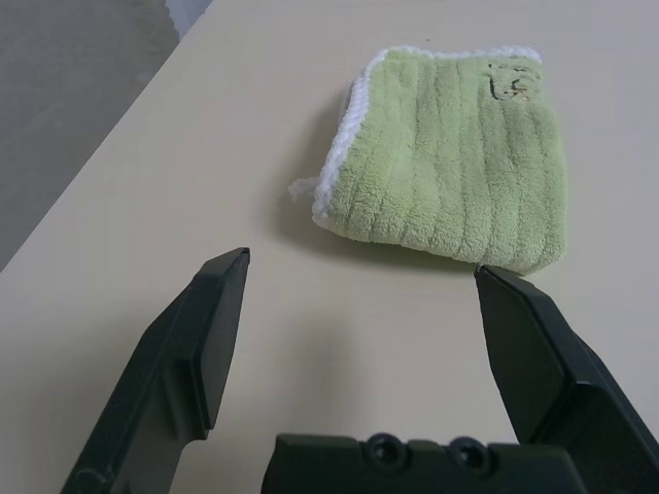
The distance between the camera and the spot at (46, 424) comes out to 0.197 m.
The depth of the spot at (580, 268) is 0.219 m.
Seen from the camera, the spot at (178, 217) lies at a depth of 0.252 m.
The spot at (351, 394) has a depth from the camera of 0.195 m.
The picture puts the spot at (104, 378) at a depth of 0.206 m.
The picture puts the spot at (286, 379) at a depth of 0.201 m.
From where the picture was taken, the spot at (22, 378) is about 0.209 m away.
